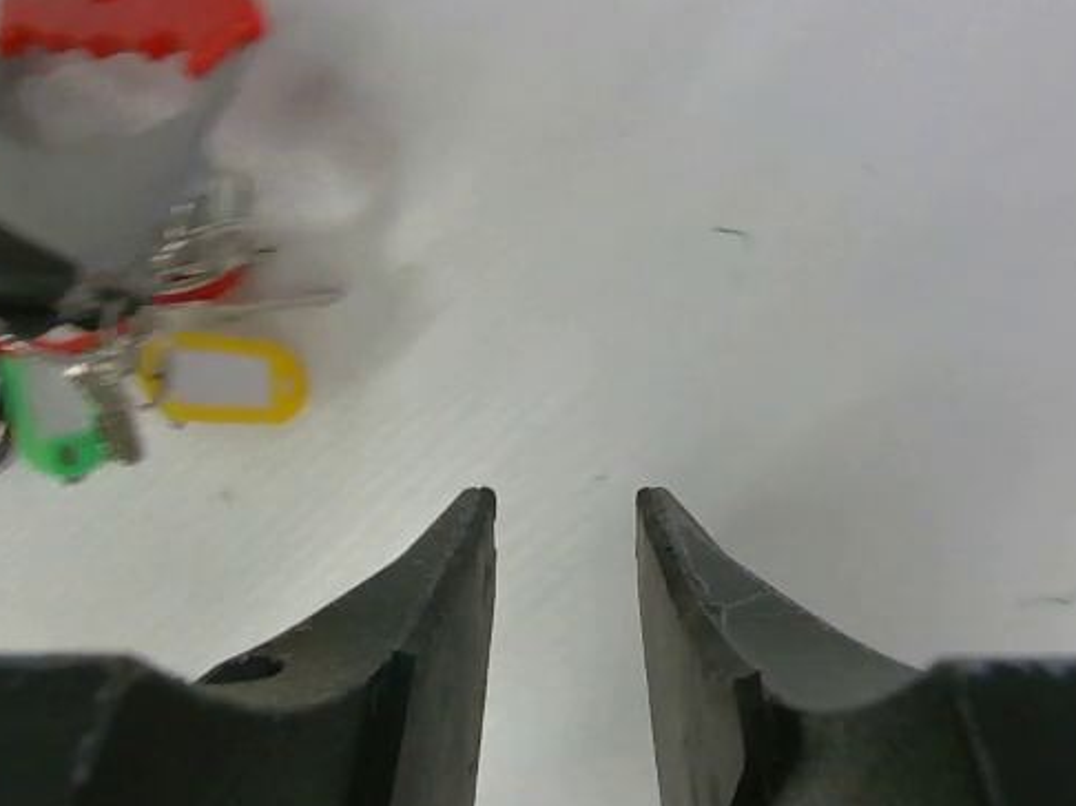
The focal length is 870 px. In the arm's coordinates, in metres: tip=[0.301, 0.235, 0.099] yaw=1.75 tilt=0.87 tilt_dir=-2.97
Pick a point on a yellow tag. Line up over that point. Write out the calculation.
Yellow tag: at (224, 384)
Going straight down, the gripper lands at: (566, 459)
Error right in the image ≈ -0.088 m
Error up in the image ≈ 0.021 m
Image right, in the arm's axes = (cos(yaw), sin(yaw)) = (cos(1.75), sin(1.75)) = (-0.178, 0.984)
Image up, in the arm's axes = (-sin(yaw), cos(yaw)) = (-0.984, -0.178)
Move = error right * image right + error up * image up = -0.088 * (-0.178, 0.984) + 0.021 * (-0.984, -0.178) = (-0.005, -0.090) m
Target = tip + move = (0.301, 0.235) + (-0.005, -0.090) = (0.296, 0.145) m
Length of the move = sqrt((-0.005)^2 + (-0.090)^2) = 0.090 m
Lined up already (within 0.02 m)? 0.090 >= 0.02, so no
